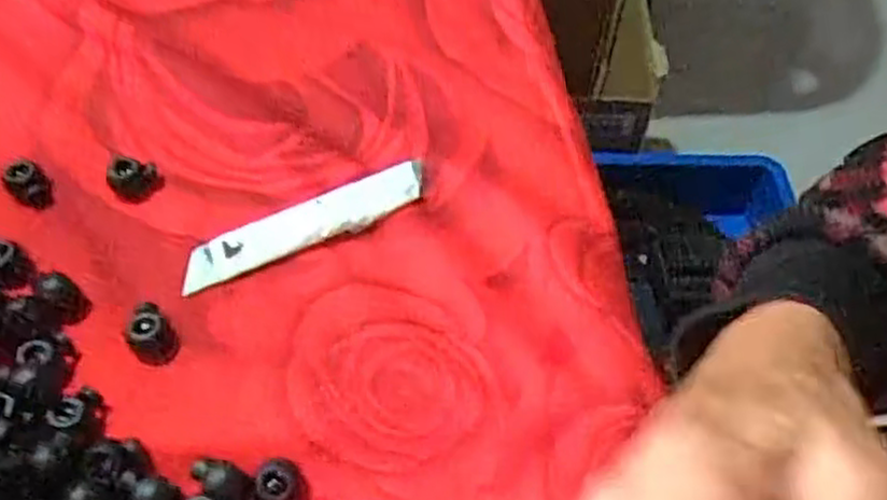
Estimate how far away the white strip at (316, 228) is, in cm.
33.2
